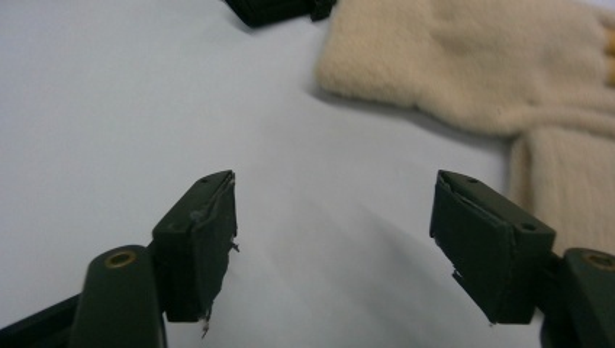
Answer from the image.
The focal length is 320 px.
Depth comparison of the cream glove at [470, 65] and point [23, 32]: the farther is point [23, 32].
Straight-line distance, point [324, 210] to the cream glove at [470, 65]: 9.7 cm.
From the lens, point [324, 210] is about 13.0 cm away.
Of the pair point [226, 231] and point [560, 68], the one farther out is point [560, 68].
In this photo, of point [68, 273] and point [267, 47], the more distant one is point [267, 47].
